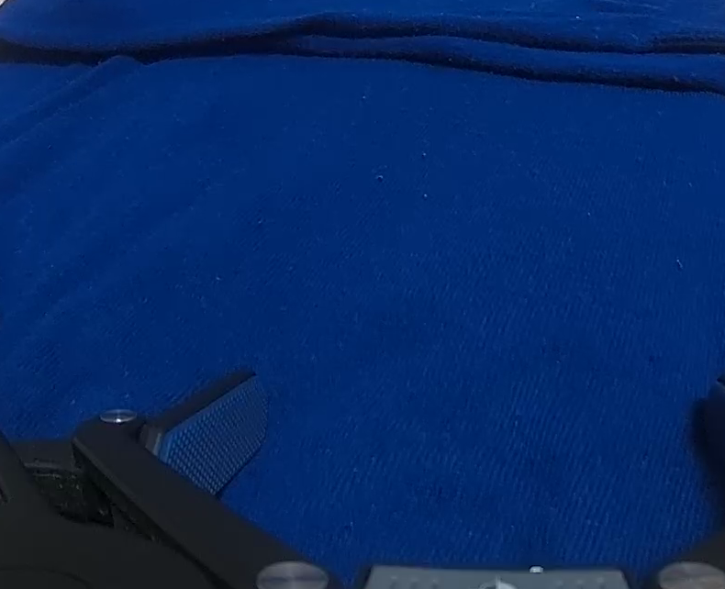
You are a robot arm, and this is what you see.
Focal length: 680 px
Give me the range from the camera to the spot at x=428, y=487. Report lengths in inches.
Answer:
~5.2 in
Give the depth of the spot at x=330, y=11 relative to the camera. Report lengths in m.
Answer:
~0.277 m
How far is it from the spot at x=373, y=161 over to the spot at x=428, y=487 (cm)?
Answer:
~12.0 cm
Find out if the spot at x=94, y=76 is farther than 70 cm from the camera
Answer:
no
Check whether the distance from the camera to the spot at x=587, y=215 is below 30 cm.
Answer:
yes
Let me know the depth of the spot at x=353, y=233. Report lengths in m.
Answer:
~0.195 m
